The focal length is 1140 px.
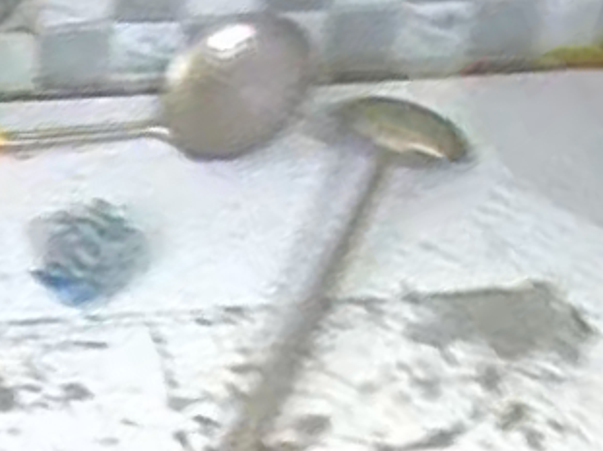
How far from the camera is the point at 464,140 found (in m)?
1.171

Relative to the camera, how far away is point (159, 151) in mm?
1117

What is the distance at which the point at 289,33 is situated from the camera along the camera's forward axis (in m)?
1.138

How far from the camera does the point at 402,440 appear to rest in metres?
0.925

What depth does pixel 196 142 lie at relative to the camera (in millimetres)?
1144

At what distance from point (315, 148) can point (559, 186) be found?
9.60 inches

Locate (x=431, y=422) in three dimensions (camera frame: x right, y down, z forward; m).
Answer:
(0.100, 0.156, 0.935)

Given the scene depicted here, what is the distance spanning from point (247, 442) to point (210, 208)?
0.262m

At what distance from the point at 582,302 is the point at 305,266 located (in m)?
0.250

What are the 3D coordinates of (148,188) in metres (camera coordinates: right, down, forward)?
(-0.144, -0.035, 1.073)

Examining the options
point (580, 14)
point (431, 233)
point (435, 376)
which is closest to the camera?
point (435, 376)

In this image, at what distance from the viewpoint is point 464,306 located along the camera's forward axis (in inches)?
41.40

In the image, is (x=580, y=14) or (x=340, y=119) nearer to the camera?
(x=340, y=119)

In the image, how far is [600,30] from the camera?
52.26 inches

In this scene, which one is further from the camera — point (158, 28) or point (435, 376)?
point (158, 28)

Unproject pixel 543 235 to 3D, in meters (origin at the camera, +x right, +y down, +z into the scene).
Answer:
(0.226, 0.009, 1.140)

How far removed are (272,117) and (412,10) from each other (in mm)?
210

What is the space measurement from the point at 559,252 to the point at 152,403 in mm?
431

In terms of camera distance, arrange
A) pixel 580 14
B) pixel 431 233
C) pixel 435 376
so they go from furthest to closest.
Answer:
1. pixel 580 14
2. pixel 431 233
3. pixel 435 376

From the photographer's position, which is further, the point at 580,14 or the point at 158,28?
the point at 580,14

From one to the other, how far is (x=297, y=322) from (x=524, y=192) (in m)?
0.301

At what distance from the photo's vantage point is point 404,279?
1.055 metres

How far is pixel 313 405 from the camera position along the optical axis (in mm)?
938
